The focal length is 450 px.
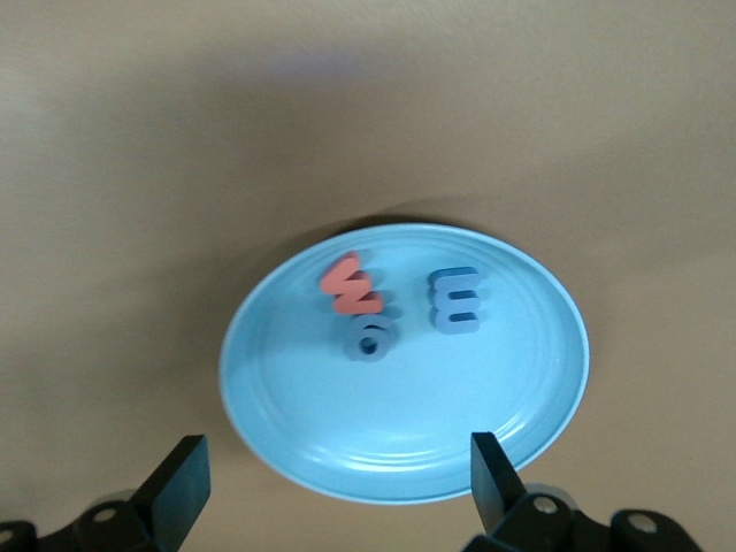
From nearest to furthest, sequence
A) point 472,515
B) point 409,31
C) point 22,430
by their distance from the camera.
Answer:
point 409,31, point 22,430, point 472,515

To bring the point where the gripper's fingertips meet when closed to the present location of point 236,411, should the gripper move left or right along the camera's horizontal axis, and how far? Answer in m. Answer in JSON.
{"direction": "left", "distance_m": 0.065}

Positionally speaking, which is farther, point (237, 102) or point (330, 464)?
point (330, 464)

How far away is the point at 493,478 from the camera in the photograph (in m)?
0.120

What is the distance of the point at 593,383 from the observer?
27.4 cm

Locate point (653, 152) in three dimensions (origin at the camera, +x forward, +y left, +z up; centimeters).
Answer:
(20.4, -13.1, 5.8)

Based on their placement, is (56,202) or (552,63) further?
(56,202)

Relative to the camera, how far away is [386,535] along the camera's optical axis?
0.349 m

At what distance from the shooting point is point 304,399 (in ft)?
0.883

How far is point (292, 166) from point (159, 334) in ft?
0.414

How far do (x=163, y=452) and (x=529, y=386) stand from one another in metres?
0.242

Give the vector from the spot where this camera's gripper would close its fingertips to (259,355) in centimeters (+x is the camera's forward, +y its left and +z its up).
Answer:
(8.3, 5.1, 1.6)

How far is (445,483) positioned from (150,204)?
0.243 metres

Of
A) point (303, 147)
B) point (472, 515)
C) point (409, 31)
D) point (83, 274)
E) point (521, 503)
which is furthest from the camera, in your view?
point (472, 515)

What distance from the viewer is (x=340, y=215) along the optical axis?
217 millimetres

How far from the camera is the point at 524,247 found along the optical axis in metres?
0.227

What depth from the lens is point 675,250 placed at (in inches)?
9.02

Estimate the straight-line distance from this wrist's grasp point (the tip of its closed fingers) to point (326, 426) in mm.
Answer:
122

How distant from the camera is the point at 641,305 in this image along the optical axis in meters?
0.245

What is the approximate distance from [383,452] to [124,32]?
0.872 feet

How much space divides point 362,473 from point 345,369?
0.083 metres

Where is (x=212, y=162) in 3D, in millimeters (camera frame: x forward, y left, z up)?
(203, 73, 53)

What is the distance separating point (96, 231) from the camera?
219mm

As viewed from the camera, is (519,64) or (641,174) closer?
(519,64)

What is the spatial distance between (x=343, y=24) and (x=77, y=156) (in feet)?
0.437

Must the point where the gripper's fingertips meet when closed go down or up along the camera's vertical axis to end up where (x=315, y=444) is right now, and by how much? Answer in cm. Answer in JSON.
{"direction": "down", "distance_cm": 4.7}

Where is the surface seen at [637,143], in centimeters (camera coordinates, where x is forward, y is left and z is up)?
(20.2, -12.2, 6.2)
